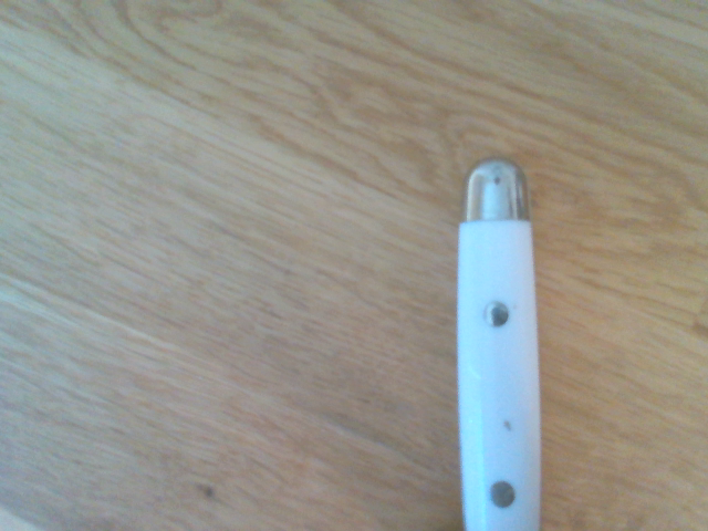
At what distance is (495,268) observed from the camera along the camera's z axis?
13.4 cm

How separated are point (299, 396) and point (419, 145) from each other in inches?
2.44

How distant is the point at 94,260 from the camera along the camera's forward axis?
0.154m

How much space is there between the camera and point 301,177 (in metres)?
0.150

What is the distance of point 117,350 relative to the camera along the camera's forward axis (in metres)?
0.153

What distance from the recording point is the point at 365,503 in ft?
0.487

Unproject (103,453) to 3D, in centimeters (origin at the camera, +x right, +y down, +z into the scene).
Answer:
(-5.7, 4.4, 15.3)

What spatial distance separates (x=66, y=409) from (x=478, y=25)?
0.413 feet

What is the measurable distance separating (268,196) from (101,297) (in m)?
0.045

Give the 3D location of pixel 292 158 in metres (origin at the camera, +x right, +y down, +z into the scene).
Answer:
(-0.014, -0.023, 0.150)

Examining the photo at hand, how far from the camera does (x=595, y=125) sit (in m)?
0.145

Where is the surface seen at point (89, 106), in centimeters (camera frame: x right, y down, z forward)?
(-6.1, -3.5, 15.4)

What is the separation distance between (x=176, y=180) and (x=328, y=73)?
42mm

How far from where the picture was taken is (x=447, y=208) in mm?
147

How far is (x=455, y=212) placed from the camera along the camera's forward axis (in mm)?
147

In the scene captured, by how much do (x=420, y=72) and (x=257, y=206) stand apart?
1.84 inches

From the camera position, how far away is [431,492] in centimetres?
14.7

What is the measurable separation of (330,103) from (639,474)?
104 millimetres
